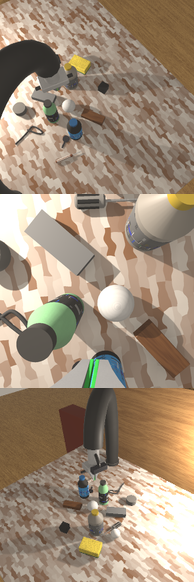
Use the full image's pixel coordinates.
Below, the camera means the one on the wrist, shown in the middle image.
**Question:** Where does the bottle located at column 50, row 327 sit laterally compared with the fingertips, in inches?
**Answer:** Looks like 2 in to the left.

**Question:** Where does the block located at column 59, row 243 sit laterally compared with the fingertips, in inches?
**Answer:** Looks like 3 in to the left.

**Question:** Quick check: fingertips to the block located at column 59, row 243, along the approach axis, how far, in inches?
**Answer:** Estimated 7 in.

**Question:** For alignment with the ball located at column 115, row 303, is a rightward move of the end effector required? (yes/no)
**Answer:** yes

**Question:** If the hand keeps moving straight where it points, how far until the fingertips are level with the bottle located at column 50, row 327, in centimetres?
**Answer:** It's 5 cm.

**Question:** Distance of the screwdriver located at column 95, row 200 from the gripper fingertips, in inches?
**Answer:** 9 in away.

